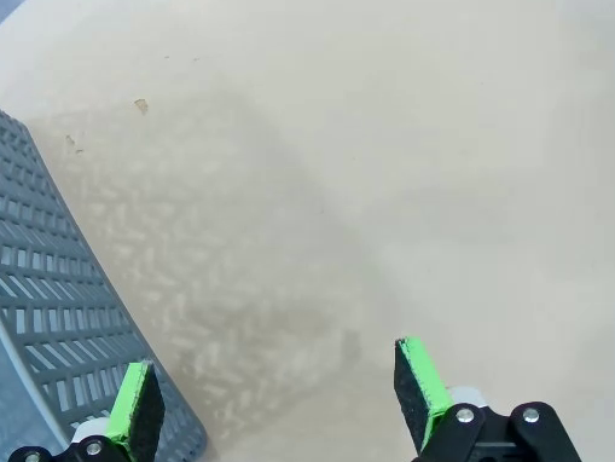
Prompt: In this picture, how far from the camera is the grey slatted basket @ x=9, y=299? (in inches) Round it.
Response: 6

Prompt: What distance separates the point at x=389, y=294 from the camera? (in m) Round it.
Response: 0.25

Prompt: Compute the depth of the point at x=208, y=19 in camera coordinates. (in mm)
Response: 277

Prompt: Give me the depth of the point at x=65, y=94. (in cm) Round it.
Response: 28

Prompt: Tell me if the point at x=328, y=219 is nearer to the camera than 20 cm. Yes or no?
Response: no

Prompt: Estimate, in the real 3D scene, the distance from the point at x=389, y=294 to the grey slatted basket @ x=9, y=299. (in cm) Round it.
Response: 20

